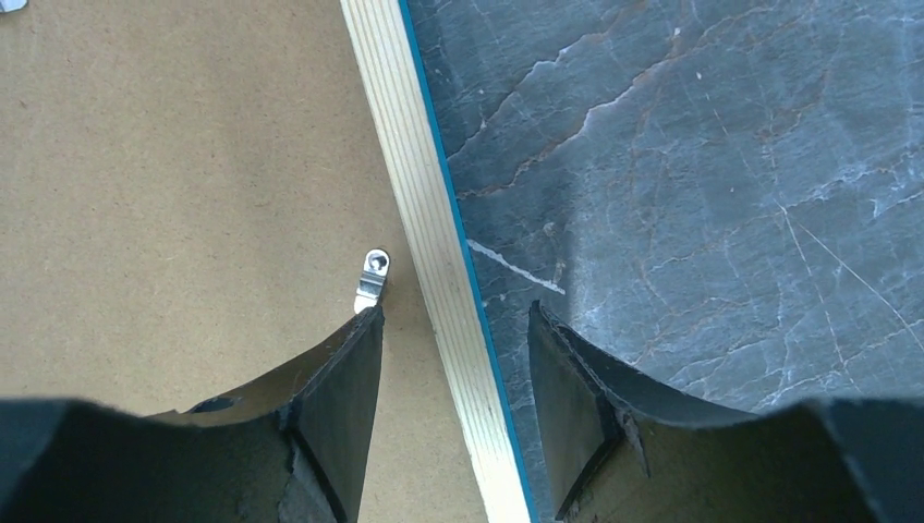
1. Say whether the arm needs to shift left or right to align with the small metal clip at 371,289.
Should be left.
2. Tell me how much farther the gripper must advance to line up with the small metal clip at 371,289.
Close to 1.1 centimetres.
